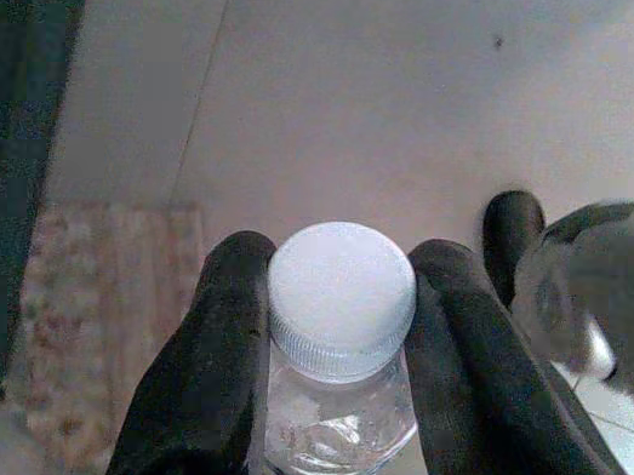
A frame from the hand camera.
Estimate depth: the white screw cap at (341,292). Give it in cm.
Approx. 8.3cm.
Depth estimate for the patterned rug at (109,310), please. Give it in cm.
Approx. 70.5cm.
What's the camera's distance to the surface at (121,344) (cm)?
Approx. 71.3cm.
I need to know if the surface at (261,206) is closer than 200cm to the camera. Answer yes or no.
Yes.
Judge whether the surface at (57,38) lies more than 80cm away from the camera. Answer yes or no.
No.
